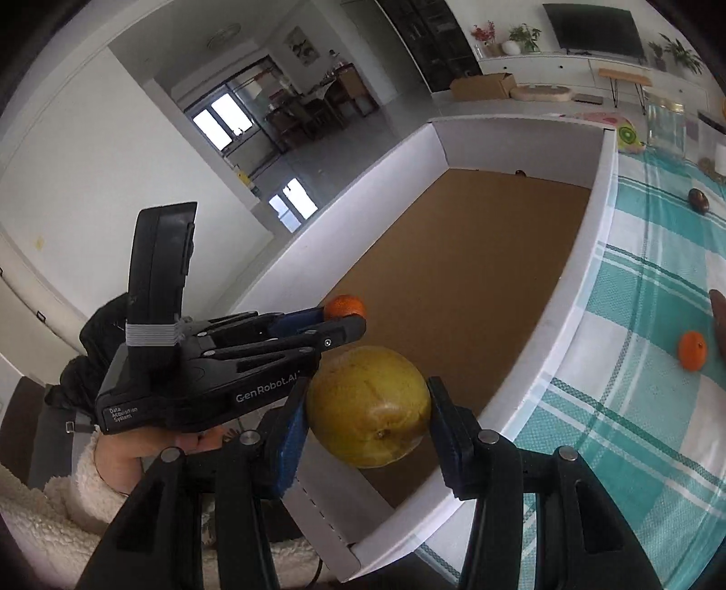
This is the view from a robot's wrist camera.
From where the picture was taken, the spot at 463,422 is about 8.2 cm away.
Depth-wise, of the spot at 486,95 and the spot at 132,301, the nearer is the spot at 132,301.
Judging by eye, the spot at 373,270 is 36.9 cm from the camera.
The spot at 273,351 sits 14.4 cm from the camera.
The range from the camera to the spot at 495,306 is 25.5 cm.
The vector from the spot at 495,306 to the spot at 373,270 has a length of 17.1 cm.
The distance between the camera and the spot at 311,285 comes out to 35.8 cm.
